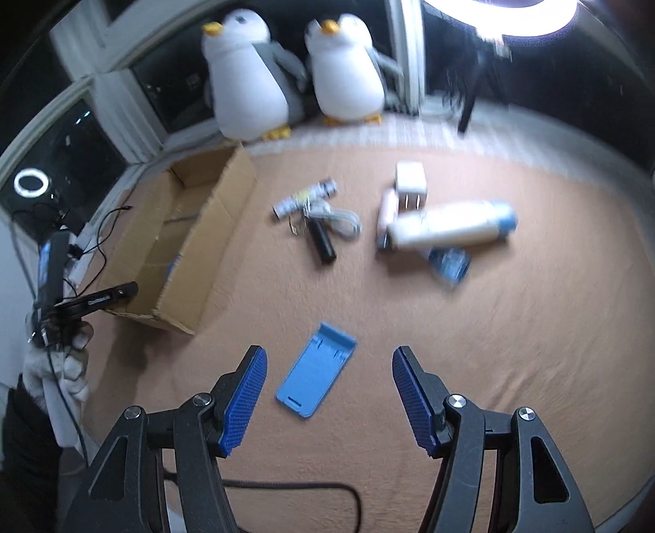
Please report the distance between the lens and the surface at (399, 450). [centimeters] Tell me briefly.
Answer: The estimated depth of the surface at (399, 450) from the camera is 16.3 centimeters.
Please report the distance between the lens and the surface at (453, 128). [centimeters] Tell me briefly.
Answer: The estimated depth of the surface at (453, 128) from the camera is 34.3 centimeters.
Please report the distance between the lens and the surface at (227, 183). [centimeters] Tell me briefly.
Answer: The estimated depth of the surface at (227, 183) from the camera is 27.2 centimeters.
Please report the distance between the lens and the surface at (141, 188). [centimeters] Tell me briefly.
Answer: The estimated depth of the surface at (141, 188) from the camera is 46.4 centimeters.
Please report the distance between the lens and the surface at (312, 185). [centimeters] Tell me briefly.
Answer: The estimated depth of the surface at (312, 185) from the camera is 31.6 centimeters.
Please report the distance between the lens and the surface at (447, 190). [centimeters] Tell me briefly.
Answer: The estimated depth of the surface at (447, 190) from the camera is 27.3 centimeters.
